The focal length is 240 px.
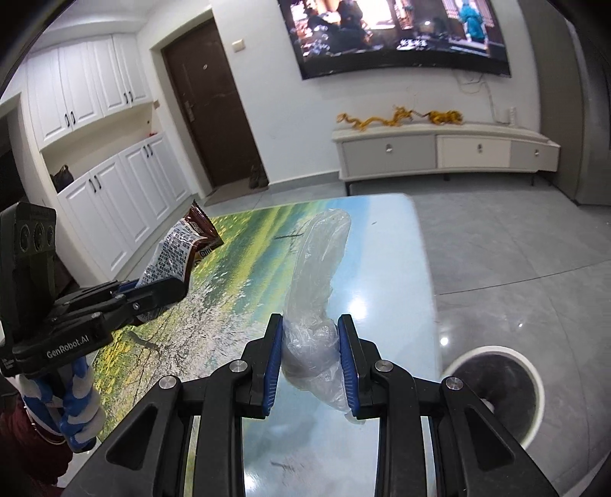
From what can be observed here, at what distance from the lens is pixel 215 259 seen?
1.445 feet

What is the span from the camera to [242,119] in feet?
6.64

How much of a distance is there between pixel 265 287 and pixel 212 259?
0.17m

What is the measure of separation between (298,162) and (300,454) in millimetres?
1790

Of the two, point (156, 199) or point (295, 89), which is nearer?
point (295, 89)

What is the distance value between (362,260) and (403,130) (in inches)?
48.31

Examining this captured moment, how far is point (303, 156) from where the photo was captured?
1650mm

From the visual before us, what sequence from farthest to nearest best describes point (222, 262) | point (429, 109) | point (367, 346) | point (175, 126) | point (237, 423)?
1. point (175, 126)
2. point (429, 109)
3. point (222, 262)
4. point (367, 346)
5. point (237, 423)

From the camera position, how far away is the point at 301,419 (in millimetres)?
187

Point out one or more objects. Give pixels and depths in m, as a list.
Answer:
- dark entry door [210,103]: 1.921 m

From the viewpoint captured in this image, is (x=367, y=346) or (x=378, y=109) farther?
(x=378, y=109)

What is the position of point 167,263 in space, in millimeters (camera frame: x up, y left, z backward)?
(-2, 103, -147)

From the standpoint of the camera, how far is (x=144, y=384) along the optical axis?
24.4 centimetres

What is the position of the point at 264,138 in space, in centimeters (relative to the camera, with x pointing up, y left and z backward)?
(92.2, 35.2, -159.4)

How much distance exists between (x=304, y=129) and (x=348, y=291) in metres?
1.56

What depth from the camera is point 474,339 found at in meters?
0.59

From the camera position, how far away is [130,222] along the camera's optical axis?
1607 millimetres

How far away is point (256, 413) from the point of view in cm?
6.4
